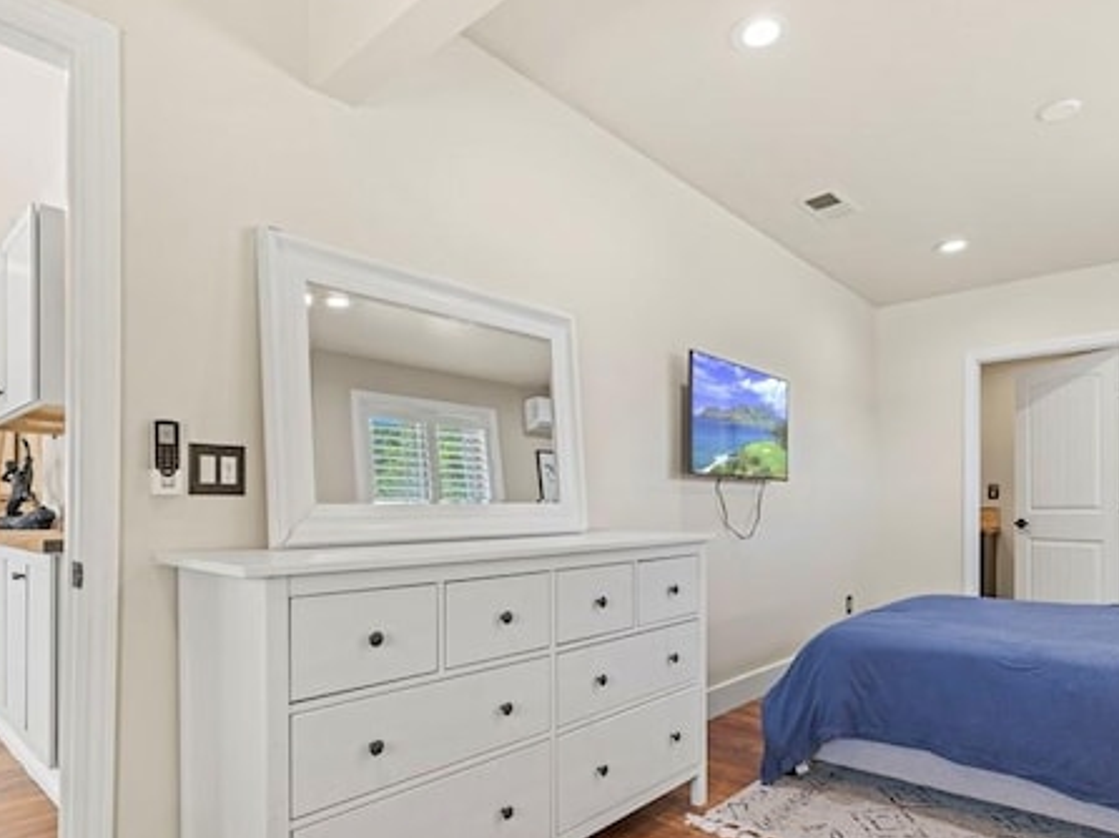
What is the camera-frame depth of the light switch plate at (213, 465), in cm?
167.8
